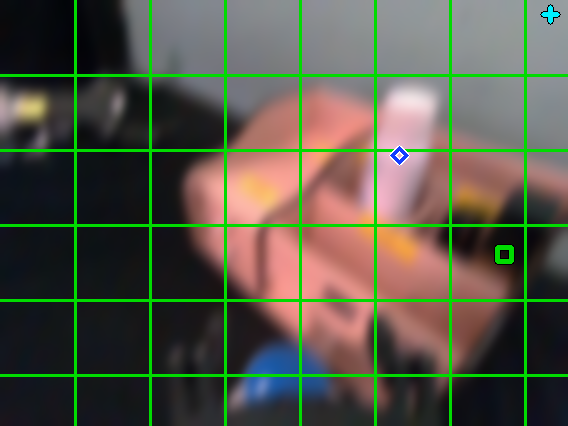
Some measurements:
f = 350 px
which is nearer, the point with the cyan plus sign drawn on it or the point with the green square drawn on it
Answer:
The point with the green square drawn on it
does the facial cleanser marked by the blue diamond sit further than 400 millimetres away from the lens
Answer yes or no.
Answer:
No
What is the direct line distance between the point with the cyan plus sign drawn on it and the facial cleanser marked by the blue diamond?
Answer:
Approx. 209 millimetres
